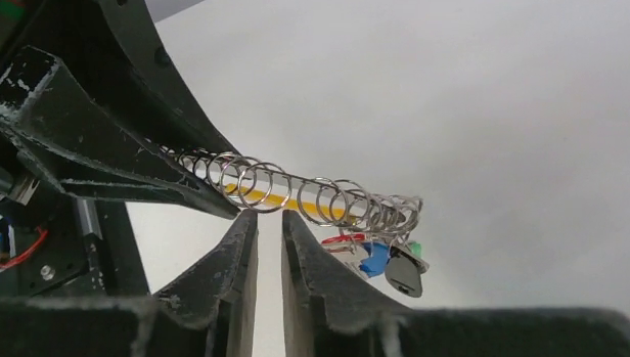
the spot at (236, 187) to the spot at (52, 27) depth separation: 0.066 meters
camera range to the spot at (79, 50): 0.138 meters
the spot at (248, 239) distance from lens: 0.112 meters
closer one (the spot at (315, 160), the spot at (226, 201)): the spot at (226, 201)
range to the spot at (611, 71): 0.463 meters
